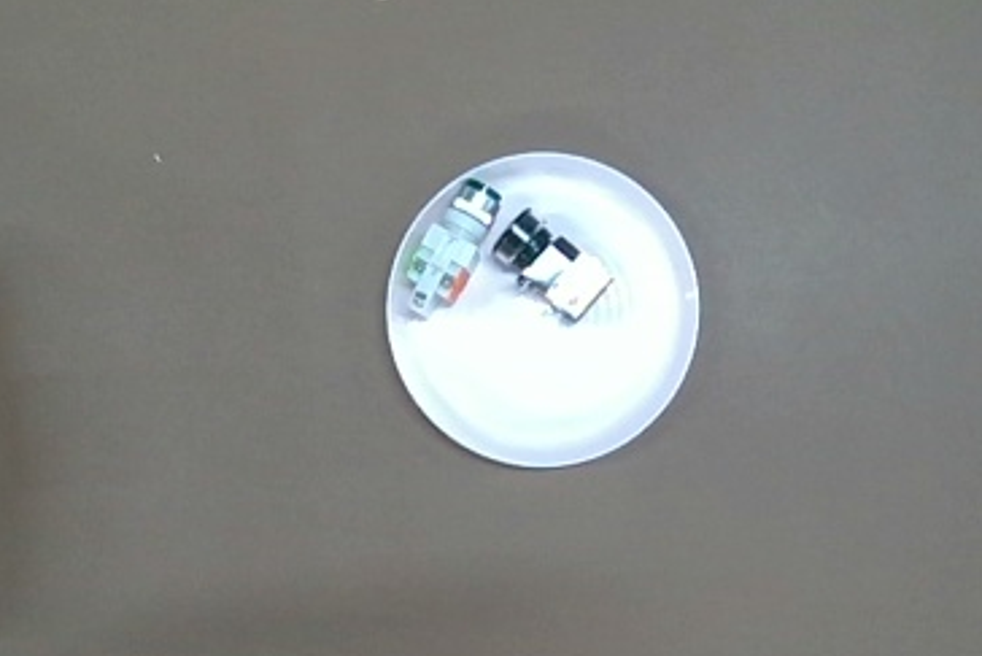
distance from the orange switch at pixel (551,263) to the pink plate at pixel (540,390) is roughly 0.08m
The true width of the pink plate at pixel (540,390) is 0.19m.
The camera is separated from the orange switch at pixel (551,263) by 0.62m.
